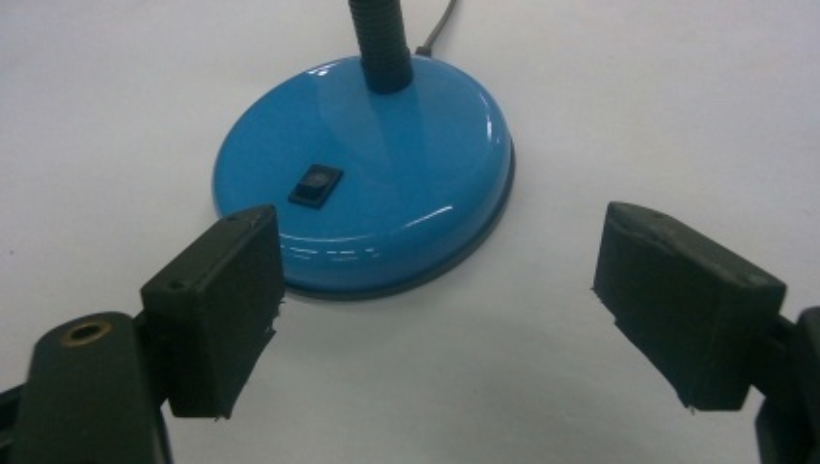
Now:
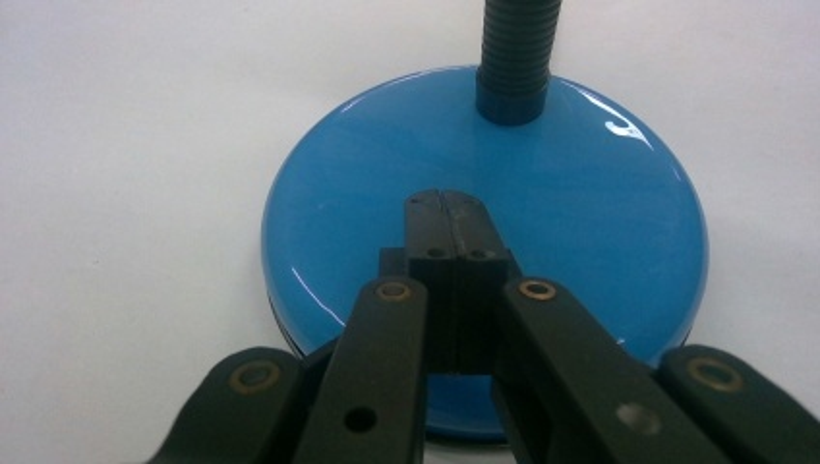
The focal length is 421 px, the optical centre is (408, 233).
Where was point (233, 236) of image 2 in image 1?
[199, 188]
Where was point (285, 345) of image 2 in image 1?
hidden
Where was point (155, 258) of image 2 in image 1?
[145, 205]
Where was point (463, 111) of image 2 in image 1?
[355, 86]
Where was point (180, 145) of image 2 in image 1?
[162, 129]
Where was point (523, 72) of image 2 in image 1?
[384, 55]
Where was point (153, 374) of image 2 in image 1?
[144, 275]
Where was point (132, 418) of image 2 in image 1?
[131, 300]
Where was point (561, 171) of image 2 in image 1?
[415, 121]
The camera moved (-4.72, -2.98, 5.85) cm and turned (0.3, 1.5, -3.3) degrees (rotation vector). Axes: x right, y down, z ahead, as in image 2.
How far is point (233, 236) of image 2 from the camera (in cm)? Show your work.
In image 1: (199, 188)
Lens distortion: small
With the camera's turn undone = (199, 188) rotated by (-0.3, -1.5, 3.3) degrees = (188, 177)
Shift in y = 177 - 236 = -59 px
Pixels from centre = 177 - 233 = -56 px
Depth = (focal length * move down - pixels from centre * move ahead) / shift = (421 * (-2.98) - (-56) * 5.85) / (-59) = (-1254.58 - (-327.6)) / (-59) = -926.98 / (-59) = 15.7 cm
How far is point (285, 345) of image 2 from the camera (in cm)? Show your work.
In image 1: hidden, so can't triangulate
Depth ≈ 12.9 cm
